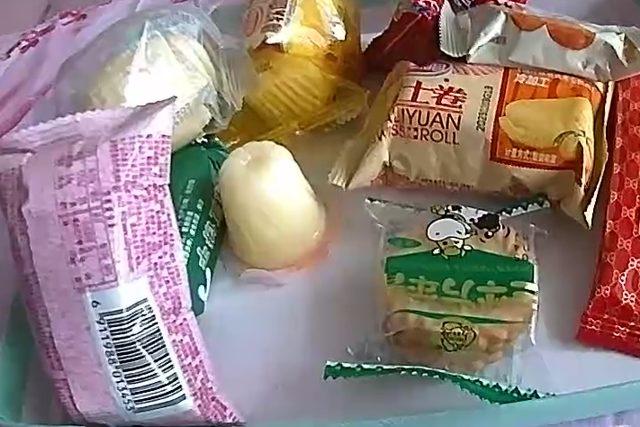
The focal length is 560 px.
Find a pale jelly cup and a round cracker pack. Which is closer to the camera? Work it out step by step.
Pale jelly cup: at (270, 207), depth ~ 18.2 cm
Round cracker pack: at (455, 293), depth ~ 15.6 cm
Depths: 15.6 < 18.2
Answer: round cracker pack
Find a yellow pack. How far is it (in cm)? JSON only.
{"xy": [300, 53], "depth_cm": 21.1}
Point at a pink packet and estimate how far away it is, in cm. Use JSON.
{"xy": [110, 270], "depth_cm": 13.2}
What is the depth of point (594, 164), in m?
0.172
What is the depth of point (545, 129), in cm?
16.8
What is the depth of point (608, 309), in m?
0.161
